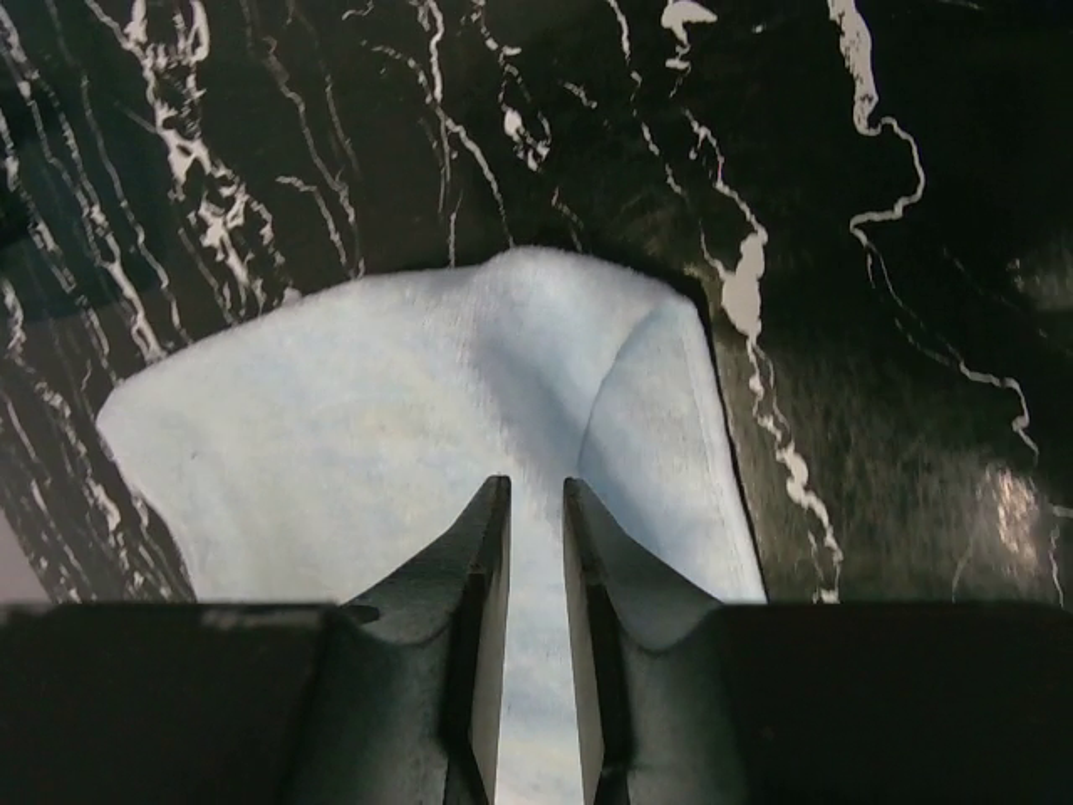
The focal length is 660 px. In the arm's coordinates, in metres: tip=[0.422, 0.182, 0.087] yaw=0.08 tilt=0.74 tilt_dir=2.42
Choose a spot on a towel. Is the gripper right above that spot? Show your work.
Towel: at (307, 445)
Spot straight below the gripper: (654, 405)
Offset right in the image: about -0.166 m
Offset up in the image: about -0.050 m
Image right, in the arm's axes = (cos(yaw), sin(yaw)) = (cos(0.08), sin(0.08)) = (0.997, 0.080)
Image up, in the arm's axes = (-sin(yaw), cos(yaw)) = (-0.080, 0.997)
Move = offset right * image right + offset up * image up = -0.166 * (0.997, 0.080) + (-0.050) * (-0.080, 0.997) = (-0.162, -0.063) m
New position = tip + move = (0.422, 0.182) + (-0.162, -0.063) = (0.260, 0.119) m
Distance to move = sqrt((-0.162)^2 + (-0.063)^2) = 0.174 m
Lined up (within 0.02 m)? 0.174 >= 0.02, so no
